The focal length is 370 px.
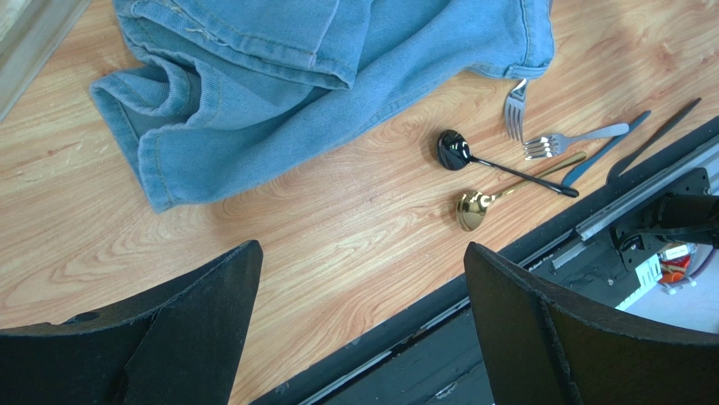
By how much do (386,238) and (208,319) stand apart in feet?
0.88

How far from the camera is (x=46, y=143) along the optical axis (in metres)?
0.26

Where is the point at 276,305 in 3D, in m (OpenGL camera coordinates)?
(-0.078, -0.089, -0.324)

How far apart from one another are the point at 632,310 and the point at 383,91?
45.6cm

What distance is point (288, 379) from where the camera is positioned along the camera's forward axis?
0.33m

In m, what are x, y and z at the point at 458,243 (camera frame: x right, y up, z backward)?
(0.099, -0.040, -0.388)

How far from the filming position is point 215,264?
0.11m

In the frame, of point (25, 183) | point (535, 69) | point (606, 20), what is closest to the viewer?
point (25, 183)

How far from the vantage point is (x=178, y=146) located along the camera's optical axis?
27.1 cm

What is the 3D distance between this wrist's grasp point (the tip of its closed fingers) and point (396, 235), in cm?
21.6

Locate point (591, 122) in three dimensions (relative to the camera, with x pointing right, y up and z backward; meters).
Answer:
(0.280, 0.103, -0.447)

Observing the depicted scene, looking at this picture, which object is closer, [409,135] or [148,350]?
[148,350]

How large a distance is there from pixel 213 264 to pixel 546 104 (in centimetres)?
42.3

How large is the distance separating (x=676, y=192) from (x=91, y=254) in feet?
2.20

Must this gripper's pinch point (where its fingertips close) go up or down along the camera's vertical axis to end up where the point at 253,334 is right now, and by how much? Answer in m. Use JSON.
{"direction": "down", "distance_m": 0.094}

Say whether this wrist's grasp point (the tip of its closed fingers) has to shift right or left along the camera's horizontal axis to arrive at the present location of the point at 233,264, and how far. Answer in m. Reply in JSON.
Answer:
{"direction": "left", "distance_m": 0.042}

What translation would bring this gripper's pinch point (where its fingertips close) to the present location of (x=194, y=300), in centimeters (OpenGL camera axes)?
(-4.2, -0.4, 5.9)

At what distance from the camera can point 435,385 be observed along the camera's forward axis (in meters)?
0.38

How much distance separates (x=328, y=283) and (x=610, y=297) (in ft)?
1.23

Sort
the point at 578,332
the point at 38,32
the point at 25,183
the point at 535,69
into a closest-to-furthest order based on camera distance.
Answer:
the point at 578,332, the point at 38,32, the point at 25,183, the point at 535,69

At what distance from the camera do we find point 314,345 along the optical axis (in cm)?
33.9

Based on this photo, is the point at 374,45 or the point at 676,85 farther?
the point at 676,85

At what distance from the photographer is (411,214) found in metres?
0.37

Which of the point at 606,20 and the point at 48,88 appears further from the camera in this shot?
the point at 606,20

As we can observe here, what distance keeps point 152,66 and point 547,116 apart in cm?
40.1

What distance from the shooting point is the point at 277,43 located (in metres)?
0.28

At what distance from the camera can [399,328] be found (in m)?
0.38
